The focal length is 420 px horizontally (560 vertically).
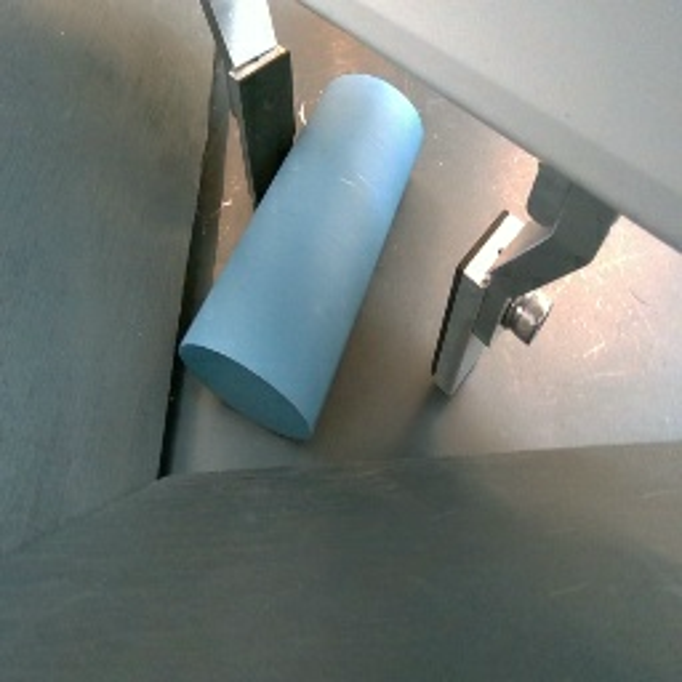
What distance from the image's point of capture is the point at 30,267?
0.107 meters

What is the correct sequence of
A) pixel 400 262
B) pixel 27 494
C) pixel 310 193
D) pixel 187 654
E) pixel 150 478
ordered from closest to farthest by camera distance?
1. pixel 187 654
2. pixel 27 494
3. pixel 150 478
4. pixel 310 193
5. pixel 400 262

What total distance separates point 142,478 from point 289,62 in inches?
4.72

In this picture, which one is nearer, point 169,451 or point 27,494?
point 27,494

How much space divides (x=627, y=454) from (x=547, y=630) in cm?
7.1

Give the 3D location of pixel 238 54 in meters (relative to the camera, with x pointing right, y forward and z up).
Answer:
(-0.033, 0.145, 0.076)

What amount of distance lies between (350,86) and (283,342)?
8.9 cm

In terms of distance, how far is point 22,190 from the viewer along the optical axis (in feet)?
0.366

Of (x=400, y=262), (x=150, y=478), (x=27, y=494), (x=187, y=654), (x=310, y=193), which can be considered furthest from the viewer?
(x=400, y=262)

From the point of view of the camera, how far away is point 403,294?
14.8cm

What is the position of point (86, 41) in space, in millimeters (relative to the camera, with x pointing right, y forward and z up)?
(-85, 142, 78)

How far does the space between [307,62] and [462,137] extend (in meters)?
0.083

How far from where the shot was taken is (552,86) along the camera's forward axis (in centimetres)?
6.2

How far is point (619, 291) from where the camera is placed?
14.7 centimetres

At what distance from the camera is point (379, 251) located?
0.482 feet

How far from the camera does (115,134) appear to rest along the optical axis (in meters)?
0.139

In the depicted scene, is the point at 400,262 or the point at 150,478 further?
the point at 400,262

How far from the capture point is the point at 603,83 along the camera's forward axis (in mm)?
57

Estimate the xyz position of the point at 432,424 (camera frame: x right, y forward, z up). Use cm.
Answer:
(3.1, 12.8, -1.9)

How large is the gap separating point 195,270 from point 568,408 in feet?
0.434

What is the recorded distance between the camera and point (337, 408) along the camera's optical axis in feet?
0.432

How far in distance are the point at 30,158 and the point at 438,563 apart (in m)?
0.131

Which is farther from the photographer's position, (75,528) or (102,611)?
(75,528)
